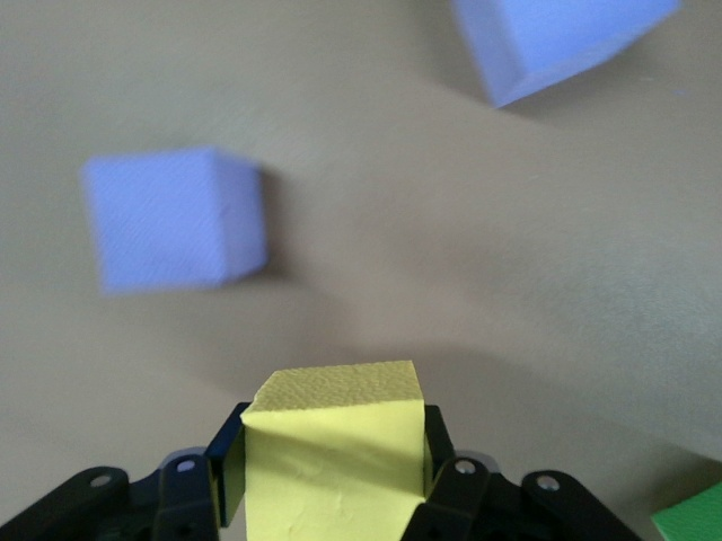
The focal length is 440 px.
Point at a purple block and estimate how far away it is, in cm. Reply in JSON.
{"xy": [176, 214], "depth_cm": 19.5}
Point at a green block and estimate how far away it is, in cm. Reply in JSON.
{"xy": [695, 519], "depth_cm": 24.6}
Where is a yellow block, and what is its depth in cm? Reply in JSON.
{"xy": [334, 433], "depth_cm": 13.5}
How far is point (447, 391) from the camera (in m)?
0.26
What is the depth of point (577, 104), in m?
0.23
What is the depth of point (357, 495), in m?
0.14
